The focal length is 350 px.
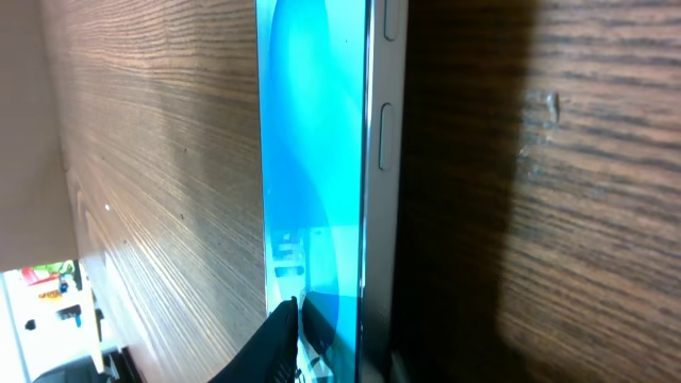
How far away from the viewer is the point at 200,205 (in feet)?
0.595

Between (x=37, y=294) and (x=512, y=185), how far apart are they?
255.2cm

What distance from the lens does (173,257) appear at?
0.229 m

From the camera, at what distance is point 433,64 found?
2.94 inches

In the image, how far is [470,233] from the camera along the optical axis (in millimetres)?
74

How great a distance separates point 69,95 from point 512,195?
1.835 feet

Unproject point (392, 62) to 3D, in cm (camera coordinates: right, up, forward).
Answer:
(1.0, 2.3, 6.2)

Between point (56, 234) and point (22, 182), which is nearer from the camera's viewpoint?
point (22, 182)

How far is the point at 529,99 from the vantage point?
62mm

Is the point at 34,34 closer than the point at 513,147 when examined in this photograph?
No

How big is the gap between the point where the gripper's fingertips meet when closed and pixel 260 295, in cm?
6.4

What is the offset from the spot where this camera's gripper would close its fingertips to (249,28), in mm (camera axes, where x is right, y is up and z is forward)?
(-31, 93, 29)

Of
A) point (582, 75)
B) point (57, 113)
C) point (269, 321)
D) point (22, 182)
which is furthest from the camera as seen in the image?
point (22, 182)

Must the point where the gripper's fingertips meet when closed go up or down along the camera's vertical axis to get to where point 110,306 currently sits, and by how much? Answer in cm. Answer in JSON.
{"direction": "down", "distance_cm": 13.3}

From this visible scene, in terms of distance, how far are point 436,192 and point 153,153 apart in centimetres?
20.8

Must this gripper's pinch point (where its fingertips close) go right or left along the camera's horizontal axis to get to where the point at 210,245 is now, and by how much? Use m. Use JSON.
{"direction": "left", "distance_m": 0.067}

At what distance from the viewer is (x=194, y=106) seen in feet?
0.554

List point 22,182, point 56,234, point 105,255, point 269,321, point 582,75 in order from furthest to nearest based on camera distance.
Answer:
point 56,234, point 22,182, point 105,255, point 269,321, point 582,75

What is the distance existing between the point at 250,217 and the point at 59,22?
473mm

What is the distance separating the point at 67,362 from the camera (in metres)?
2.197

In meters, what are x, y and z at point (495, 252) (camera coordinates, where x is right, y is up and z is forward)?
(0.033, -0.013, 0.071)

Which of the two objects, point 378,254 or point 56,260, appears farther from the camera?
point 56,260

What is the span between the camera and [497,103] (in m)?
0.066

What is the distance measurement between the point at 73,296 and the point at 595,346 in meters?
2.420

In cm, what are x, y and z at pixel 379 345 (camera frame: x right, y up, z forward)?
(0.9, -3.3, 7.3)

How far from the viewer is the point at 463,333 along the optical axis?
79 millimetres

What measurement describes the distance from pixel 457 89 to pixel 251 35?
83mm
